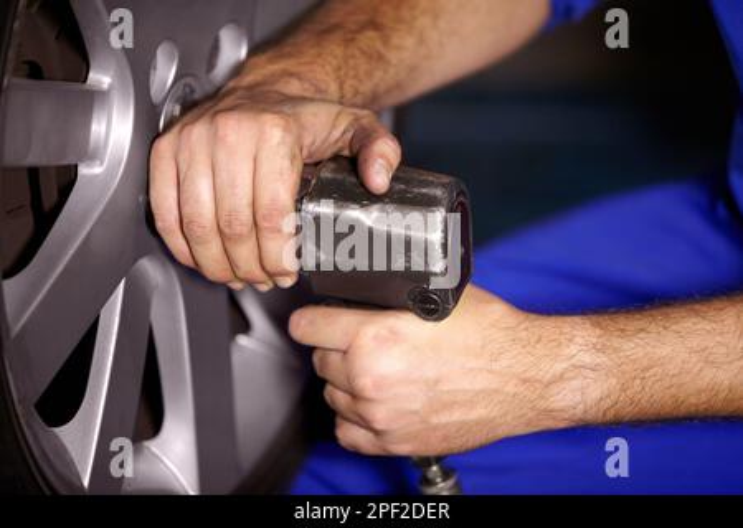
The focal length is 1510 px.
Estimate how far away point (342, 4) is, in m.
1.150
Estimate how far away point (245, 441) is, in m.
1.185
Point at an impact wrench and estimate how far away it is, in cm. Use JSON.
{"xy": [387, 253], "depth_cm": 80.5}
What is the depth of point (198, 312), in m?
1.036
